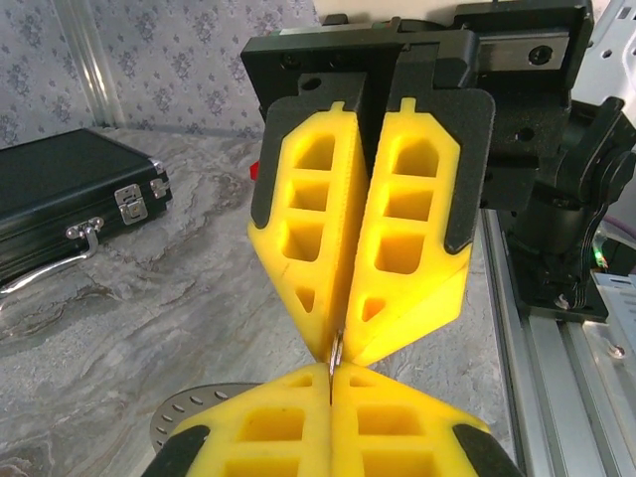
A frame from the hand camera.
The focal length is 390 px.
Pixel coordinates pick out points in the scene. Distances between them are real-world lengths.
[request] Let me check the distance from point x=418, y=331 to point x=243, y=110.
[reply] 72.7 cm
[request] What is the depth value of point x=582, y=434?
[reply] 24.7 cm
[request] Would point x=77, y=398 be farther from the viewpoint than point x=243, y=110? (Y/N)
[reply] N
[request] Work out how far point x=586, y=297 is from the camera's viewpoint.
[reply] 33.4 cm
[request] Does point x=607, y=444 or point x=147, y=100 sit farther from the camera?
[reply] point x=147, y=100
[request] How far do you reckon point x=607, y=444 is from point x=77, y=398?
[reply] 35.1 cm
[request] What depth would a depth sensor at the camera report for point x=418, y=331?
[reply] 9.4 cm
